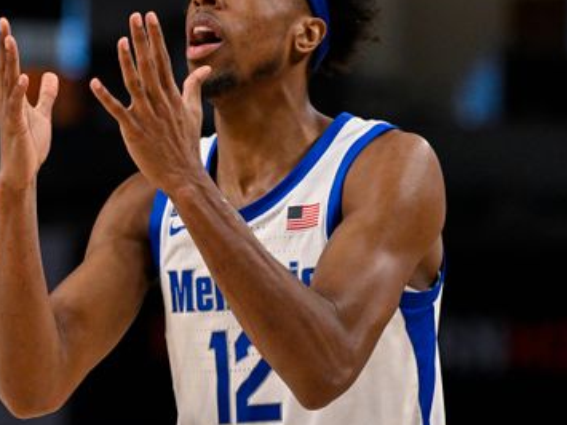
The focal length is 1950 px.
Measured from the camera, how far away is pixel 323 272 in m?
3.44

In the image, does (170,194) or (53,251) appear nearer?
(170,194)

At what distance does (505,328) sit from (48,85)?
15.5 meters

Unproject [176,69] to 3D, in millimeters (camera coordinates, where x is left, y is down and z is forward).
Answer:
(878, -1173, 15987)

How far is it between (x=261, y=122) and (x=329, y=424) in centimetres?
66

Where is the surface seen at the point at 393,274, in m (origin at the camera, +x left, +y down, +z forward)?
(-0.20, 0.11, 3.47)

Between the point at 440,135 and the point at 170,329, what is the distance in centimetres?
1563

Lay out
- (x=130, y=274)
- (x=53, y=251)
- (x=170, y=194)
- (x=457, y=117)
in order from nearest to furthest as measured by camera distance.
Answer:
1. (x=170, y=194)
2. (x=130, y=274)
3. (x=53, y=251)
4. (x=457, y=117)

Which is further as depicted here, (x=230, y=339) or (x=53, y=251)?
(x=53, y=251)

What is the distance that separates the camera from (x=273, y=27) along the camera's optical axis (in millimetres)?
3829

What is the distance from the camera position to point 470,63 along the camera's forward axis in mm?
25643

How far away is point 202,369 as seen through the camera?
3747 mm

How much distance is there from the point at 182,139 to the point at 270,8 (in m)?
0.59

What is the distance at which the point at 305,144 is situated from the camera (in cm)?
391

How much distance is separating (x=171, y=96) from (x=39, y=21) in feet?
66.2

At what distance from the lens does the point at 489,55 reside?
82.2ft

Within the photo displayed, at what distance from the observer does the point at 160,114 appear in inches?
131

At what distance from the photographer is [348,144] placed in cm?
381

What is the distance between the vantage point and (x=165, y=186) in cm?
330

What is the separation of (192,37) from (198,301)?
0.51 metres

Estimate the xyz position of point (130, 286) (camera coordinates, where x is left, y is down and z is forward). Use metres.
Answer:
(0.32, 0.15, 4.04)

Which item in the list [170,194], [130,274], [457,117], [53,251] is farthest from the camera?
[457,117]

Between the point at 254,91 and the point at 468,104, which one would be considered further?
the point at 468,104
